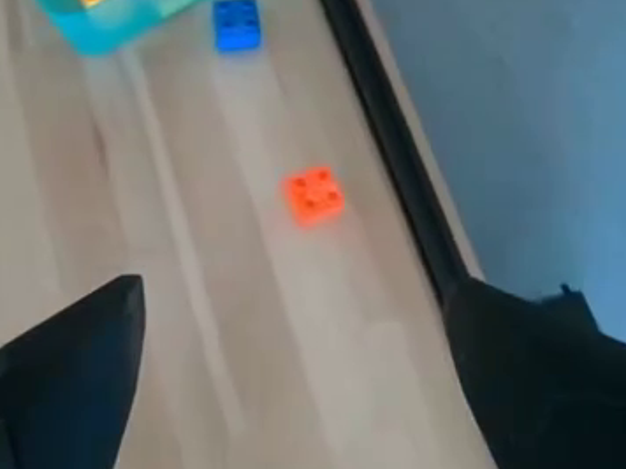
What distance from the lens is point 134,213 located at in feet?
1.26

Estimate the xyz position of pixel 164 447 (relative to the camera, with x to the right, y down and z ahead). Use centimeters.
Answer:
(-9.5, 13.5, 35.5)

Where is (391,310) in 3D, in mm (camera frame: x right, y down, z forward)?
(51, 51, 399)

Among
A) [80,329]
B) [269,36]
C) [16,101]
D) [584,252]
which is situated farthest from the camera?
[584,252]

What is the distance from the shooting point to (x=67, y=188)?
1.248ft

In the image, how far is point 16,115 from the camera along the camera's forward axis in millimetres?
385

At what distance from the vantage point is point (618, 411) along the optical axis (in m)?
0.07

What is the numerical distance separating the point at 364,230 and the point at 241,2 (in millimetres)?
191

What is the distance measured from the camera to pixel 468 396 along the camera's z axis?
0.10 meters

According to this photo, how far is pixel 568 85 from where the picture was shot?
1373mm

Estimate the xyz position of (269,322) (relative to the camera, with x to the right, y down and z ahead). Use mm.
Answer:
(-30, 59, 384)

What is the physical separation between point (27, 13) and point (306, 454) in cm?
37.8

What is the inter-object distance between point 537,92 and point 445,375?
112.8 cm

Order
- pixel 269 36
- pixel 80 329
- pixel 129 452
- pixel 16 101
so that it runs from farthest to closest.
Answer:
pixel 269 36
pixel 16 101
pixel 129 452
pixel 80 329

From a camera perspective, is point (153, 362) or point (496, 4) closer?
point (153, 362)

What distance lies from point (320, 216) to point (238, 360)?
11.1cm

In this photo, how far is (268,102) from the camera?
421mm

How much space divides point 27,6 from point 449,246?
0.36 m

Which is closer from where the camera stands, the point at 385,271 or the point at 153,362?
the point at 153,362

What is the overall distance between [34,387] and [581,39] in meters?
1.56

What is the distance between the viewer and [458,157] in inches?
50.91

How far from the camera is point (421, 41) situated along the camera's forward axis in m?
1.34
